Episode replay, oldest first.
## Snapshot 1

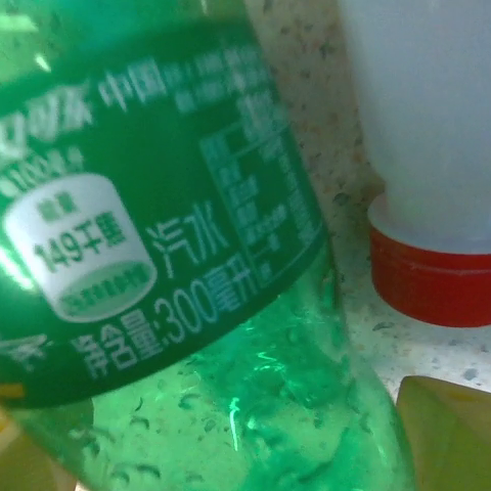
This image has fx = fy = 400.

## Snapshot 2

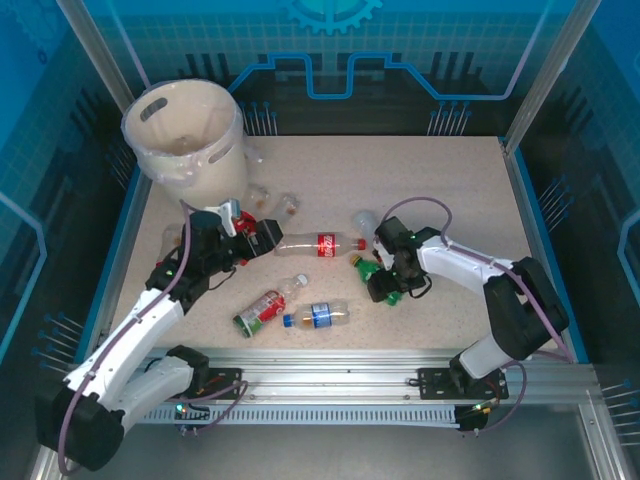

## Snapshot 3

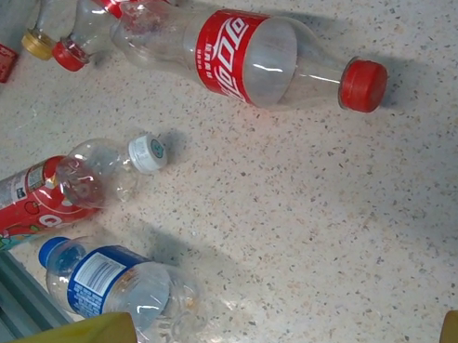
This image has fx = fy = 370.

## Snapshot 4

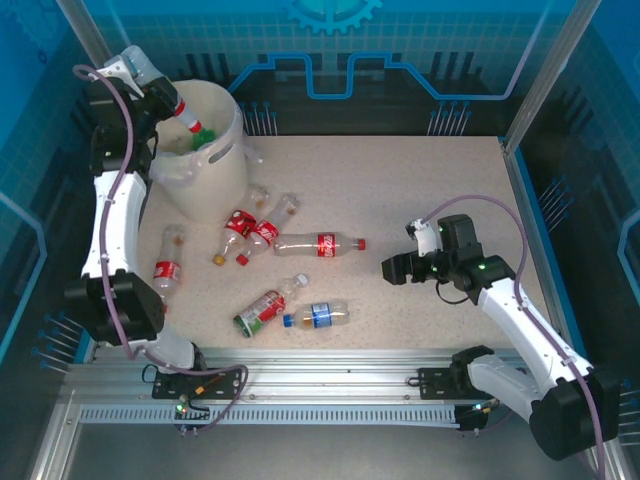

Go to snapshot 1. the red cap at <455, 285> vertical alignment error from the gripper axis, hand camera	up 1.4 inches
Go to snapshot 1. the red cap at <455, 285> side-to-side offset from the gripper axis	right 1.4 inches
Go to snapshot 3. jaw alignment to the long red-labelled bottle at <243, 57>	left 1.0 inches, then up 1.9 inches
